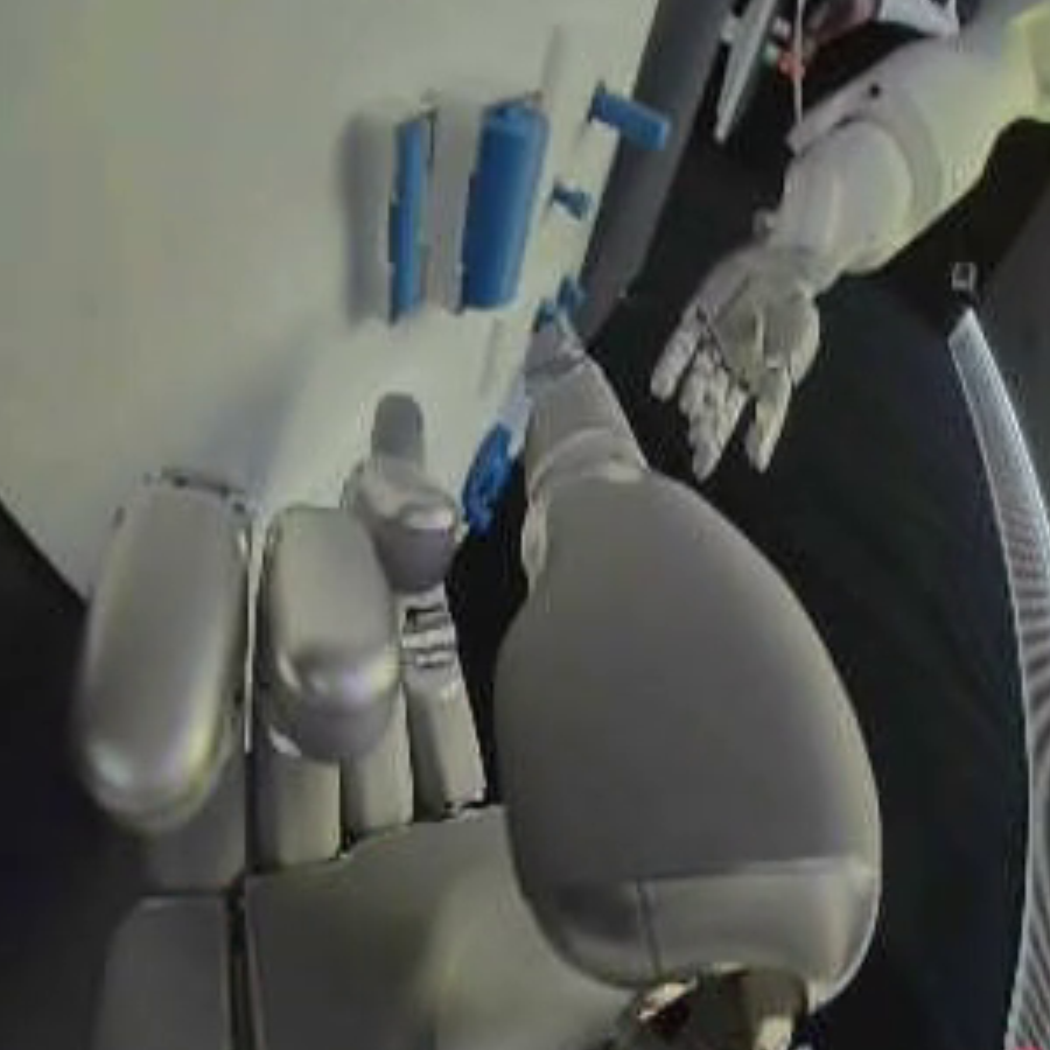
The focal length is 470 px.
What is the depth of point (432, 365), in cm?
22.0
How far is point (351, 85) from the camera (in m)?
0.099
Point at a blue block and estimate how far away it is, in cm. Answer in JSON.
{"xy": [512, 138], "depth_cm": 12.9}
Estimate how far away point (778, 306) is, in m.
0.327
